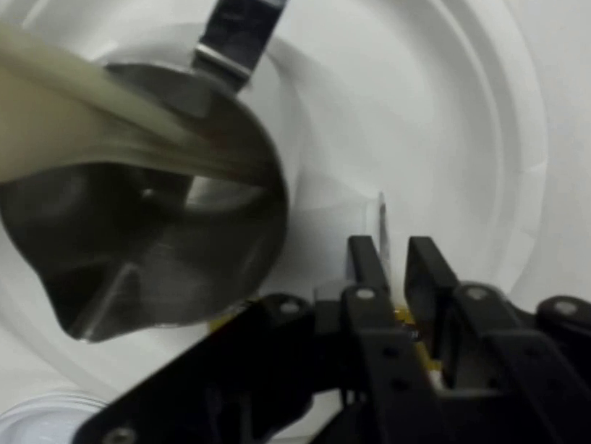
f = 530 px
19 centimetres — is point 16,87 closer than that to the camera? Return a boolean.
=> True
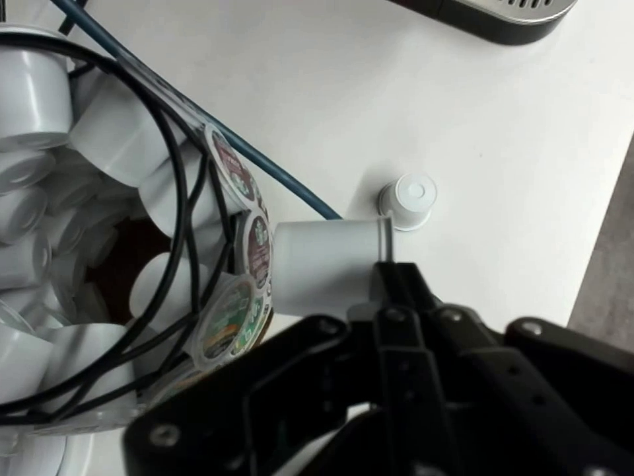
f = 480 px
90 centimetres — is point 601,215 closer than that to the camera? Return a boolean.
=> True
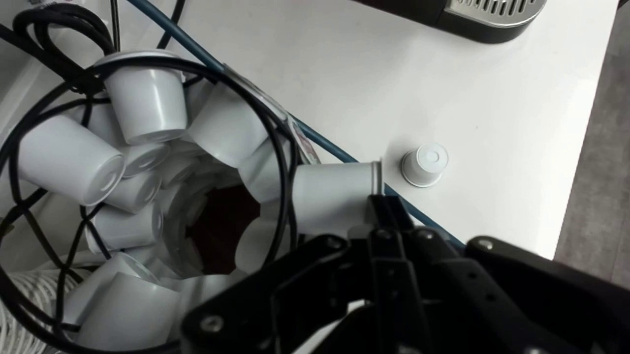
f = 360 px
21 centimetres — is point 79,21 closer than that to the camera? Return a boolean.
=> False
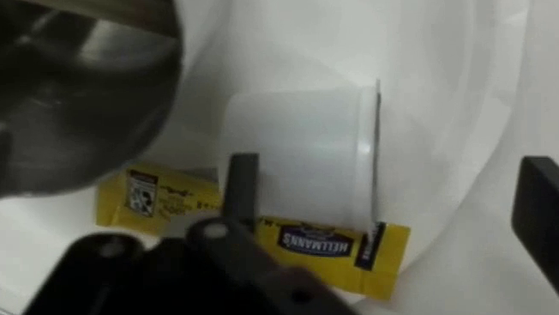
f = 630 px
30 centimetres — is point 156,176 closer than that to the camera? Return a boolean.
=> True
